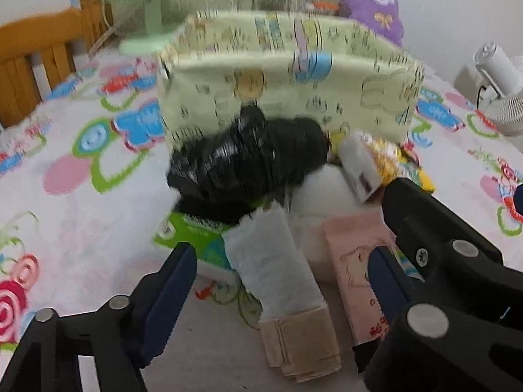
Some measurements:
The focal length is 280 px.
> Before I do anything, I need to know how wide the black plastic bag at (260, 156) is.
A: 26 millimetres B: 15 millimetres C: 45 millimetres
C
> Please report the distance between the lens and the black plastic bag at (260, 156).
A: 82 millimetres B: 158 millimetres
B
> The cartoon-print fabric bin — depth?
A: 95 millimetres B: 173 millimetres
B
